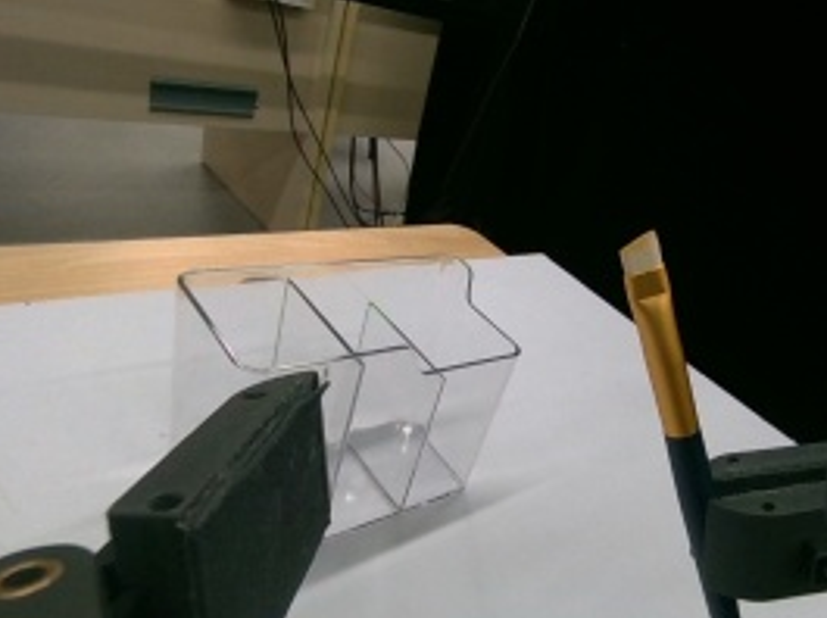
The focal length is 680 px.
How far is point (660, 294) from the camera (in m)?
0.128
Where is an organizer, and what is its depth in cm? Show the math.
Pixel: (379, 323)
Opposite edges: (340, 264), (353, 526)
Apparent span = √((353 − 340)² + (526 − 264)²) = 262 px
True span ≈ 11.2 cm
Depth = focal length × true span ÷ apparent span = 680 × 11.2 ÷ 262 = 29.1 cm
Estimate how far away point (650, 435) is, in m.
0.434
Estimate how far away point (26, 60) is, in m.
1.134
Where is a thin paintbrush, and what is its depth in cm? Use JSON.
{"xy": [638, 254], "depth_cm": 12.8}
